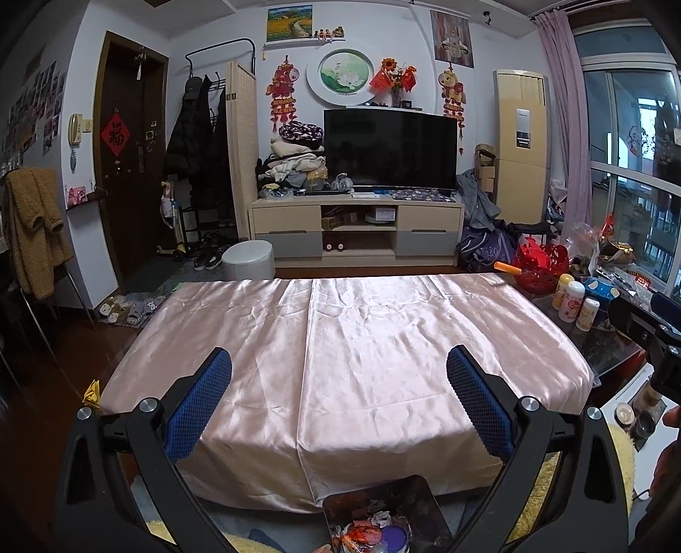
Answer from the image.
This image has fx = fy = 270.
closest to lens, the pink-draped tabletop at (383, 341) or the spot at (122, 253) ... The pink-draped tabletop at (383, 341).
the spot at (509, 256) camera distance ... 1.62m.
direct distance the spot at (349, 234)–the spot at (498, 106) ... 1.64m.
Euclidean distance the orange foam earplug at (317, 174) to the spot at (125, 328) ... Not found.
